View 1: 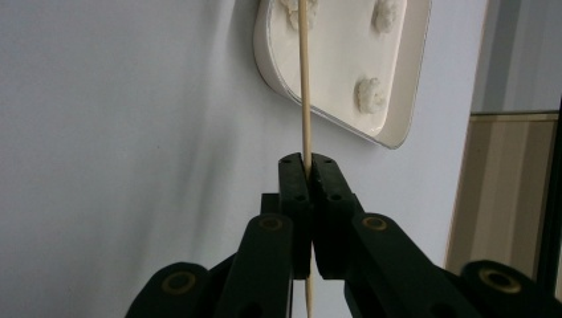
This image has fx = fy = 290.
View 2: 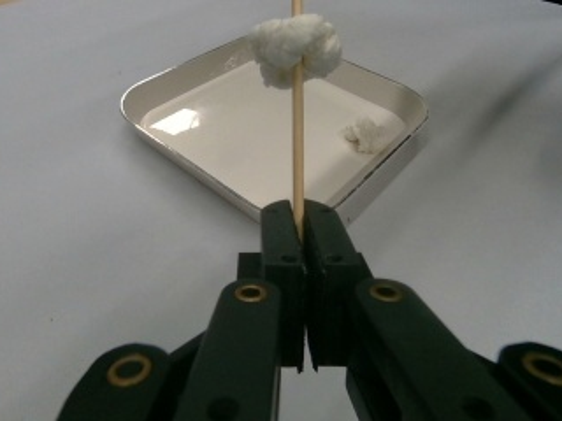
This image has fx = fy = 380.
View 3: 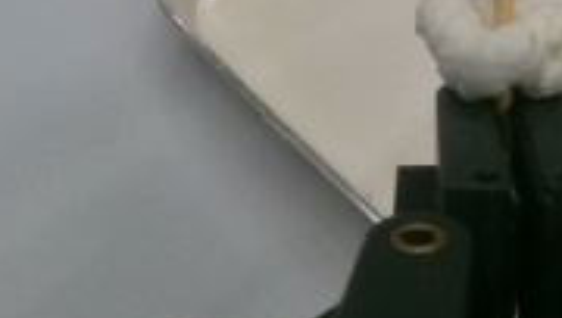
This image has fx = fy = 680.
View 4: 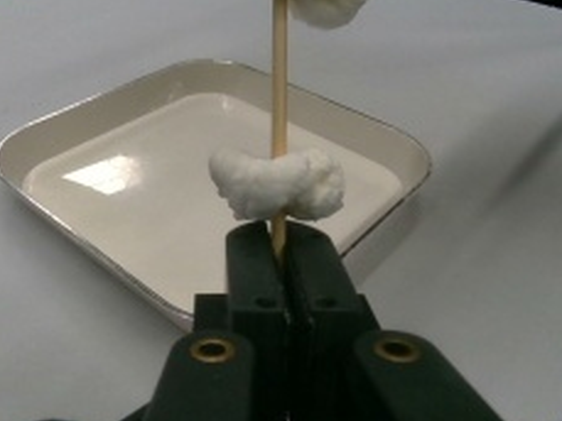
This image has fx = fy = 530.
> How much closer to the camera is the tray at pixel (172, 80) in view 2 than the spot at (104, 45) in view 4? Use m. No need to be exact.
0.10 m.
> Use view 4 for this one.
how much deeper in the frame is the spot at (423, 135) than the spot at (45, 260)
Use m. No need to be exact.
Approximately 0.10 m.
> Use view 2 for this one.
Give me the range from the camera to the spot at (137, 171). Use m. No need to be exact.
Approximately 0.21 m.
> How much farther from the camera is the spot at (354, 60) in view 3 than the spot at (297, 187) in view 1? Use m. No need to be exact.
0.12 m.
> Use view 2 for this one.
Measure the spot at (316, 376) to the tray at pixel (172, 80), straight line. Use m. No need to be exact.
Approximately 0.20 m.
